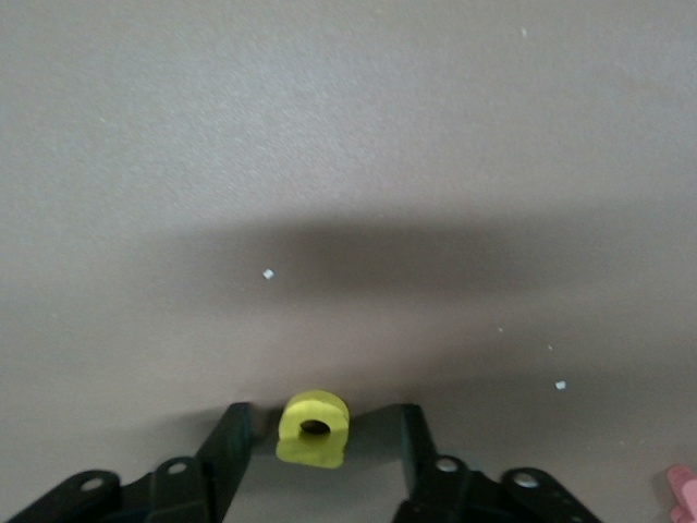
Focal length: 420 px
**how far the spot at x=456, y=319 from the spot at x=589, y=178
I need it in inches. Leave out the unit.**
2.6

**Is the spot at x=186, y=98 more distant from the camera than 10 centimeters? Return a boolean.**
true

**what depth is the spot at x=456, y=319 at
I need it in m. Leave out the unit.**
0.149

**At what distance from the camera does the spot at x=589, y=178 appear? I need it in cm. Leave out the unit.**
14.0

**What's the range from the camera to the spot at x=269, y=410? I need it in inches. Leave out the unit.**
6.1

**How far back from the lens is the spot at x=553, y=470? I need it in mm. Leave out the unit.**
160

